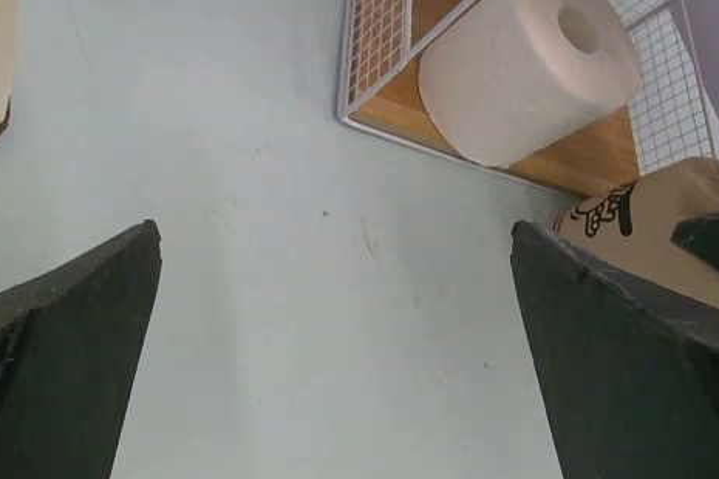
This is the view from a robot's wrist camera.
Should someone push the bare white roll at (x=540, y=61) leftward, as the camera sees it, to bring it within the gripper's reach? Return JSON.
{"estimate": "yes"}

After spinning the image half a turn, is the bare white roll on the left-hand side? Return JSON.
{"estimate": "yes"}

